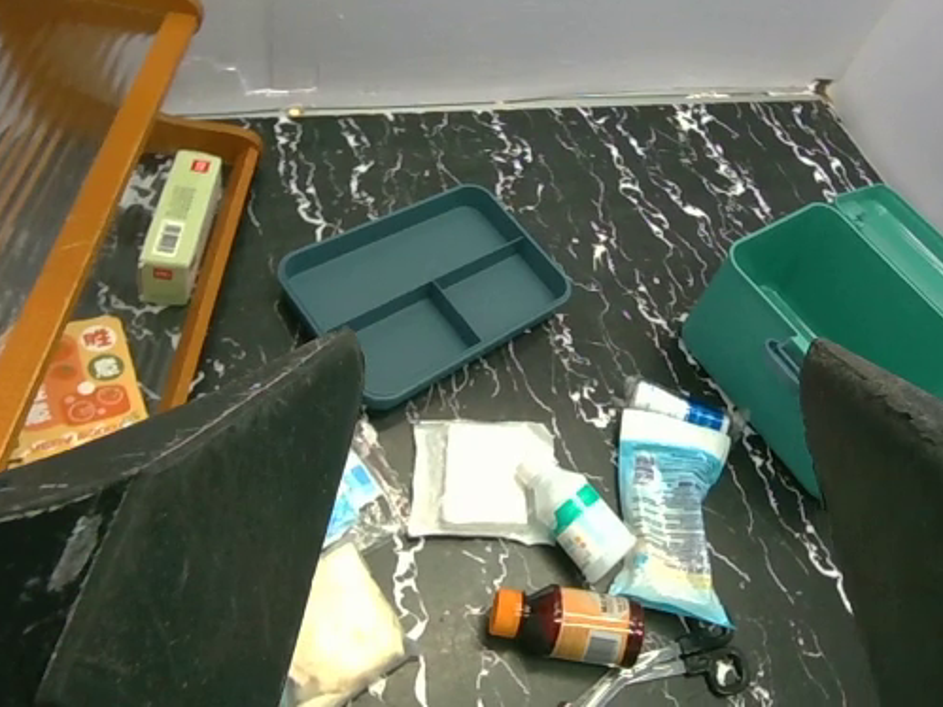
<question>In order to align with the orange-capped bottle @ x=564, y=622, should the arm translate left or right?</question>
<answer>left</answer>
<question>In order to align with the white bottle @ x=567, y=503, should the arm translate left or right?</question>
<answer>left</answer>
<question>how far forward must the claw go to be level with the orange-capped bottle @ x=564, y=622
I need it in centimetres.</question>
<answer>4.5</answer>
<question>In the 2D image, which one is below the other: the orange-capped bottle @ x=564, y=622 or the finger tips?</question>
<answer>the orange-capped bottle @ x=564, y=622</answer>
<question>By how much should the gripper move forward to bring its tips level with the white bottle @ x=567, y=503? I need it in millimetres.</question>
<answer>124</answer>
